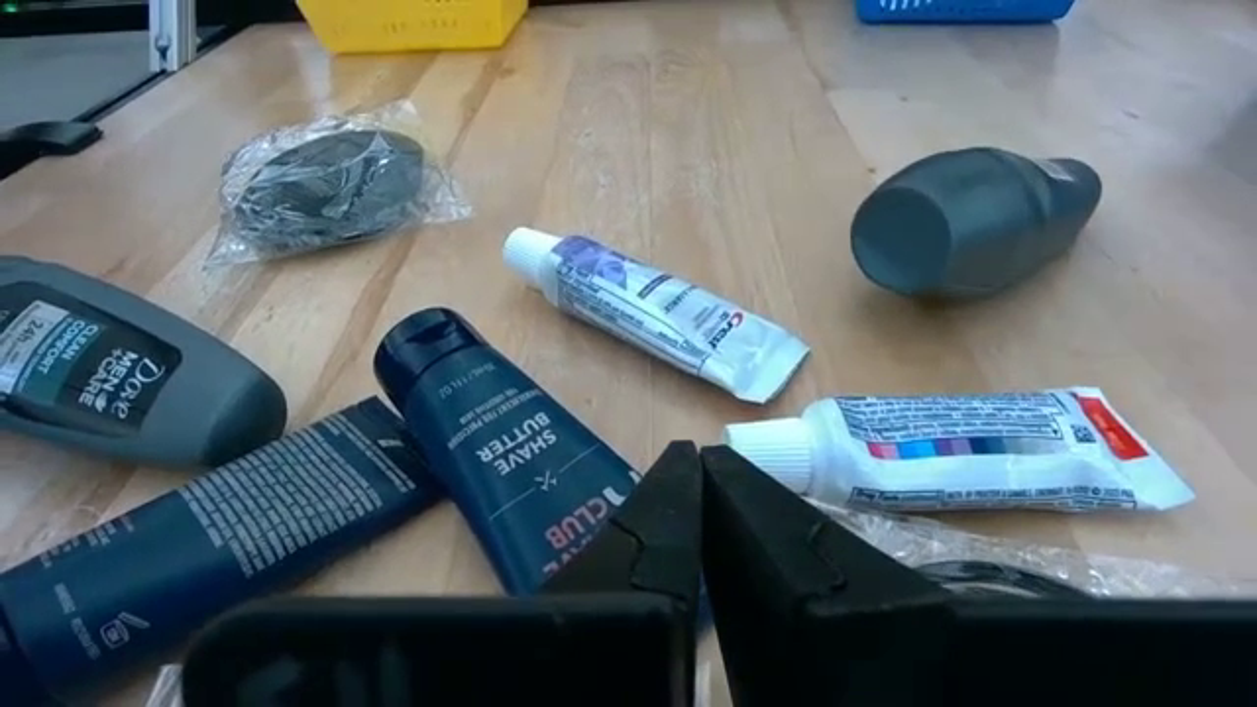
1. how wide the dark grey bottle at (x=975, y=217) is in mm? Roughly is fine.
Around 44 millimetres across.
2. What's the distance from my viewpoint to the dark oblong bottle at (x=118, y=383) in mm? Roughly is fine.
Maybe 161 millimetres.
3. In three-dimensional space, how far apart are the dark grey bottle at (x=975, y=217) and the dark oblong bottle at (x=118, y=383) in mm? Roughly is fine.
~230 millimetres
